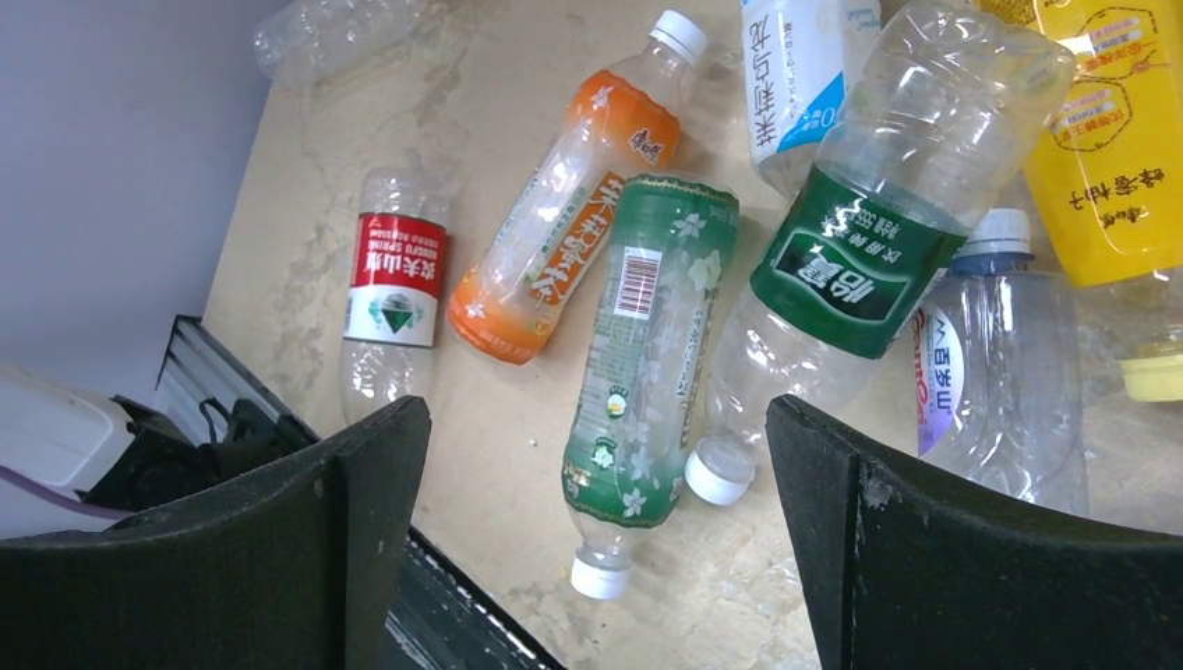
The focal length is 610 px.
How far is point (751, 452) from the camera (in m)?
0.294
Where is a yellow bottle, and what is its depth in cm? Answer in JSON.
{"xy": [1106, 159], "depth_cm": 20.4}
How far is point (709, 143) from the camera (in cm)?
35.0
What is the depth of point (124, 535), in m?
0.066
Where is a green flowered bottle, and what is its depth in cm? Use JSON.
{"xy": [675, 226], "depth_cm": 28.9}
